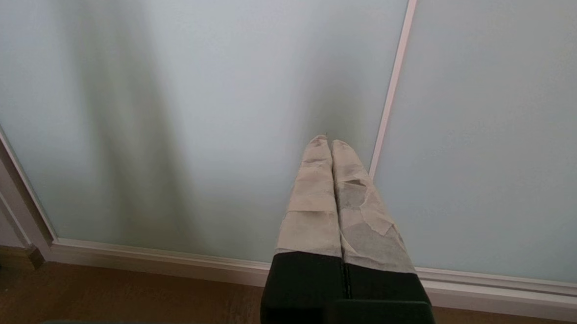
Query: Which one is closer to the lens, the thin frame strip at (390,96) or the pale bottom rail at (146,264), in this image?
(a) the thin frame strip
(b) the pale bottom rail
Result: (a) the thin frame strip
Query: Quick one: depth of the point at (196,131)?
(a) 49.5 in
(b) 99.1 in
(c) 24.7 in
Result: (c) 24.7 in
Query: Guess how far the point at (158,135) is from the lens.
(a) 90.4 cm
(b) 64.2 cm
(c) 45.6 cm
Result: (b) 64.2 cm
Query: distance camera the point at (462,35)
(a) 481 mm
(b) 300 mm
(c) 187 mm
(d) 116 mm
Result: (a) 481 mm
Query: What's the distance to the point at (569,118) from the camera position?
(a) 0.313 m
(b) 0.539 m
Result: (b) 0.539 m
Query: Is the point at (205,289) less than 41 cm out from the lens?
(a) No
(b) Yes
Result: (a) No
